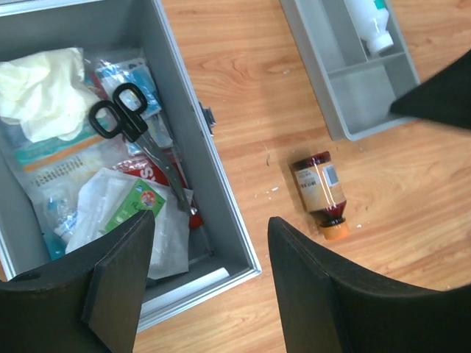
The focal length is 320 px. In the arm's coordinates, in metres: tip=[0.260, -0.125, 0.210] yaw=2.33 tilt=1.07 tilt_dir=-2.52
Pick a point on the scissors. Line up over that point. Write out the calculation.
Scissors: at (132, 126)
Spot straight below the gripper: (168, 227)
Error right in the picture: about -0.039 m
Error up in the picture: about 0.092 m
Picture right, in the arm's axes = (cos(yaw), sin(yaw)) = (cos(2.33), sin(2.33)) = (-0.688, 0.725)
Picture up, in the arm's axes = (-sin(yaw), cos(yaw)) = (-0.725, -0.688)
Move = error right * picture right + error up * picture up = -0.039 * (-0.688, 0.725) + 0.092 * (-0.725, -0.688) = (-0.040, -0.092) m
Goal = tip + move = (0.260, -0.125) + (-0.040, -0.092) = (0.220, -0.217) m
Distance to move = sqrt((-0.040)^2 + (-0.092)^2) = 0.100 m
Lined up before moving (within 0.02 m)? 0.100 >= 0.02, so no
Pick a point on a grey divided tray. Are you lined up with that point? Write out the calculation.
Grey divided tray: at (360, 81)
Spot straight below the gripper: (168, 227)
Error right in the picture: about 0.258 m
Error up in the picture: about 0.208 m
Picture right, in the arm's axes = (cos(yaw), sin(yaw)) = (cos(2.33), sin(2.33)) = (-0.688, 0.725)
Picture up, in the arm's axes = (-sin(yaw), cos(yaw)) = (-0.725, -0.688)
Move = error right * picture right + error up * picture up = 0.258 * (-0.688, 0.725) + 0.208 * (-0.725, -0.688) = (-0.328, 0.044) m
Goal = tip + move = (0.260, -0.125) + (-0.328, 0.044) = (-0.068, -0.081) m
Distance to move = sqrt((-0.328)^2 + 0.044^2) = 0.331 m
Lined up (within 0.02 m)? 0.331 >= 0.02, so no
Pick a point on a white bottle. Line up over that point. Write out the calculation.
White bottle: at (366, 23)
Spot straight below the gripper: (168, 227)
Error right in the picture: about 0.246 m
Error up in the picture: about 0.271 m
Picture right, in the arm's axes = (cos(yaw), sin(yaw)) = (cos(2.33), sin(2.33)) = (-0.688, 0.725)
Picture up, in the arm's axes = (-sin(yaw), cos(yaw)) = (-0.725, -0.688)
Move = error right * picture right + error up * picture up = 0.246 * (-0.688, 0.725) + 0.271 * (-0.725, -0.688) = (-0.366, -0.008) m
Goal = tip + move = (0.260, -0.125) + (-0.366, -0.008) = (-0.106, -0.133) m
Distance to move = sqrt((-0.366)^2 + (-0.008)^2) = 0.366 m
Lined up before moving (within 0.02 m)? 0.366 >= 0.02, so no
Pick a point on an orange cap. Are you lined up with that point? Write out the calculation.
Orange cap: at (336, 232)
Spot straight below the gripper: (168, 227)
Error right in the picture: about 0.190 m
Error up in the picture: about 0.001 m
Picture right, in the arm's axes = (cos(yaw), sin(yaw)) = (cos(2.33), sin(2.33)) = (-0.688, 0.725)
Picture up, in the arm's axes = (-sin(yaw), cos(yaw)) = (-0.725, -0.688)
Move = error right * picture right + error up * picture up = 0.190 * (-0.688, 0.725) + 0.001 * (-0.725, -0.688) = (-0.131, 0.137) m
Goal = tip + move = (0.260, -0.125) + (-0.131, 0.137) = (0.129, 0.012) m
Distance to move = sqrt((-0.131)^2 + 0.137^2) = 0.190 m
Lined up (within 0.02 m)? 0.190 >= 0.02, so no
